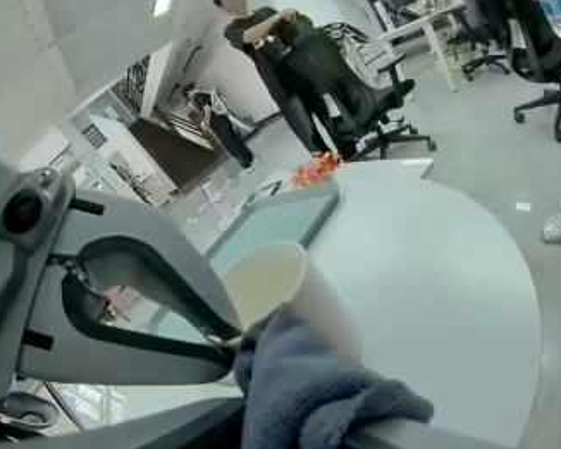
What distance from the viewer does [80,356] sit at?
81 millimetres

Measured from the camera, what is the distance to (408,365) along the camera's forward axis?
0.15 metres

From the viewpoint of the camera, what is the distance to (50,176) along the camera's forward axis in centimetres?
8.9

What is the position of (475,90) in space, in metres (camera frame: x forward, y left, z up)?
(1.992, -1.754, 1.269)

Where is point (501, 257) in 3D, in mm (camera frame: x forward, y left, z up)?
(166, -170, -19)

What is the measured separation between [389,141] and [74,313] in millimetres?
2005

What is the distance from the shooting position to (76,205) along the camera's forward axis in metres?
0.10

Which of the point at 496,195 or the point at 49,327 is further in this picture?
the point at 496,195

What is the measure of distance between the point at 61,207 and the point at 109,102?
653.5cm

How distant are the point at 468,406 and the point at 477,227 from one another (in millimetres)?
152

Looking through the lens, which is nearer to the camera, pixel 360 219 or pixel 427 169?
pixel 360 219

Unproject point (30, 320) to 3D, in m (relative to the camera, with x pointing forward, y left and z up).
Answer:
(0.074, 0.102, -0.035)

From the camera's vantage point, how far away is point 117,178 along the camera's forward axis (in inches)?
132.96

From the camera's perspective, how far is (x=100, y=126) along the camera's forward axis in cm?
471.3

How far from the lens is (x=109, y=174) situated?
10.857ft

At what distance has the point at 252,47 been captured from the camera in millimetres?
1574

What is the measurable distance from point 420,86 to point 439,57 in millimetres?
628

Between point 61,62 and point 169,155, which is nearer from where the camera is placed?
point 61,62

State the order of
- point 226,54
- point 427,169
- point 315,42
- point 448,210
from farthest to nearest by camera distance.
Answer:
point 226,54 → point 315,42 → point 427,169 → point 448,210

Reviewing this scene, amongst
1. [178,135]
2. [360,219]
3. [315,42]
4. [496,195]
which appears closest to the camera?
[360,219]

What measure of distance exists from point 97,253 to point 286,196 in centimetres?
39.7

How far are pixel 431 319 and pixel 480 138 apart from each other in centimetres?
186.3

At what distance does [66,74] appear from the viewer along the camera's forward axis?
8.214ft
